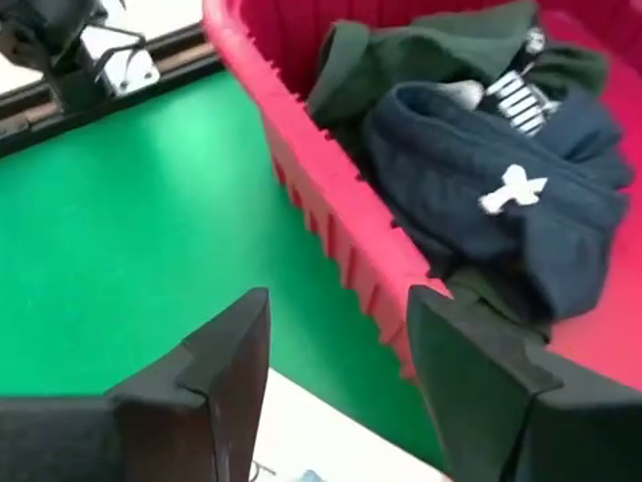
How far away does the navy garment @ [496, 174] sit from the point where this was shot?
Roughly 322 millimetres.
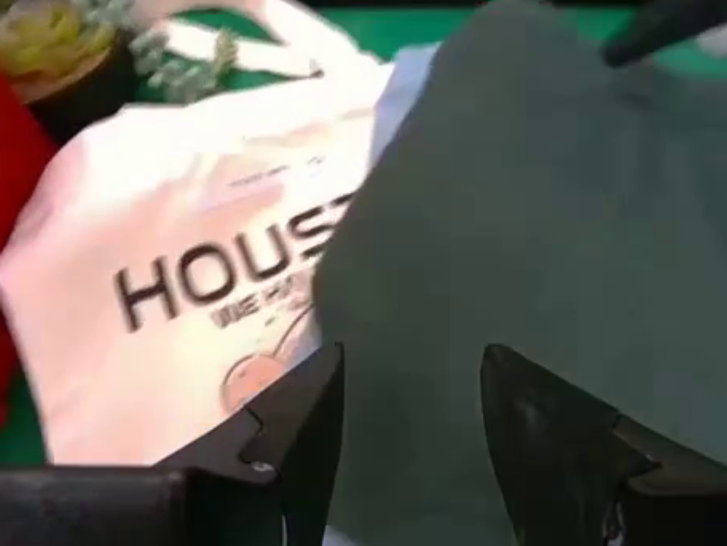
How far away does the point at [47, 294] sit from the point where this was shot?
Roughly 212 millimetres.
